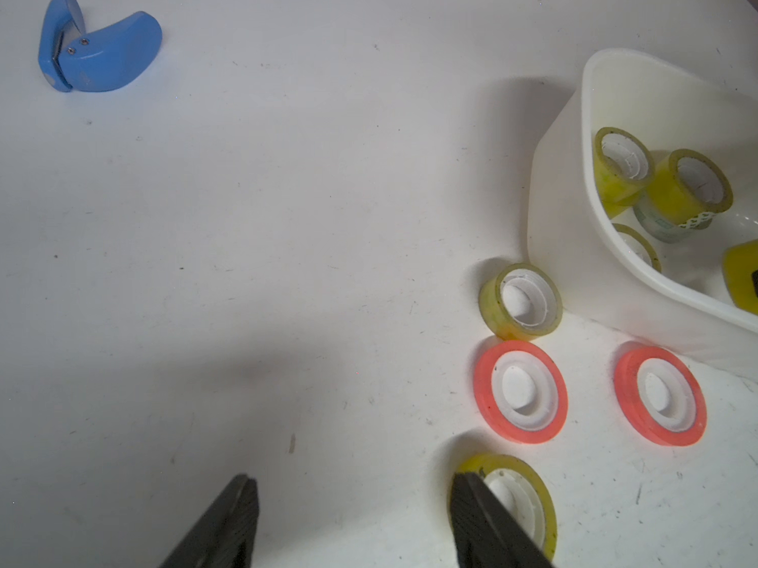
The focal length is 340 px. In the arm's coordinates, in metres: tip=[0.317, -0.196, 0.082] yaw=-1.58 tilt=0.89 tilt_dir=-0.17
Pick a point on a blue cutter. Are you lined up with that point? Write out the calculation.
Blue cutter: pixel (94, 62)
Spot straight below the gripper: (326, 471)
Offset right in the image ≈ -0.142 m
Offset up in the image ≈ 0.197 m
Image right, in the arm's axes = (cos(yaw), sin(yaw)) = (cos(-1.58), sin(-1.58)) = (-0.009, -1.000)
Image up, in the arm's axes = (-sin(yaw), cos(yaw)) = (1.000, -0.009)
Move = offset right · image right + offset up · image up = -0.142 · (-0.009, -1.000) + 0.197 · (1.000, -0.009) = (0.198, 0.140) m
Goal = tip + move = (0.317, -0.196) + (0.198, 0.140) = (0.515, -0.056) m
Distance to move = √(0.198² + 0.140²) = 0.242 m
Lined up (within 0.02 m)? 0.242 ≥ 0.02, so no
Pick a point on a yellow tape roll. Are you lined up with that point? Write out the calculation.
Yellow tape roll: pixel (520, 303)
Spot straight below the gripper: (326, 471)
Offset right in the image ≈ 0.115 m
Offset up in the image ≈ 0.086 m
Image right, in the arm's axes = (cos(yaw), sin(yaw)) = (cos(-1.58), sin(-1.58)) = (-0.009, -1.000)
Image up, in the arm's axes = (-sin(yaw), cos(yaw)) = (1.000, -0.009)
Move = offset right · image right + offset up · image up = 0.115 · (-0.009, -1.000) + 0.086 · (1.000, -0.009) = (0.085, -0.116) m
Goal = tip + move = (0.317, -0.196) + (0.085, -0.116) = (0.402, -0.312) m
Distance to move = √(0.085² + (-0.116)²) = 0.144 m
Lined up (within 0.02 m)? 0.144 ≥ 0.02, so no
